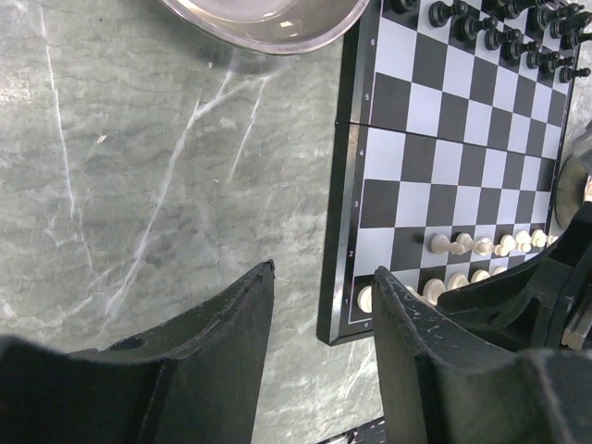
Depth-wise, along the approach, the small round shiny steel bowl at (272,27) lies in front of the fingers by 11.9 centimeters.
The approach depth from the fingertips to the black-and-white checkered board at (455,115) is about 16.7 centimeters.
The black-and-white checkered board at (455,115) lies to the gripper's right.
